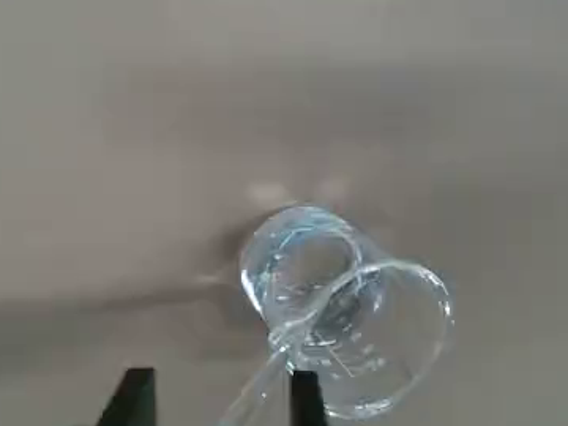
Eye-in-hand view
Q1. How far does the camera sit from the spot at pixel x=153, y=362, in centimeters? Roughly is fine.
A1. approx. 26 centimeters

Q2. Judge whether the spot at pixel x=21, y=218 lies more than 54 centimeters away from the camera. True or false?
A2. false

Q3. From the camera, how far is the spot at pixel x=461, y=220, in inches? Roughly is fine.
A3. approx. 11 inches

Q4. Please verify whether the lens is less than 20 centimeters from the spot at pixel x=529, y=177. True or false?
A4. false

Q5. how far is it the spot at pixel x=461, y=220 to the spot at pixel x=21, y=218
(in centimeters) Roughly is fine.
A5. approx. 19 centimeters

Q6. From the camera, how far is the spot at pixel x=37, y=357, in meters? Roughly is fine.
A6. approx. 0.24 meters

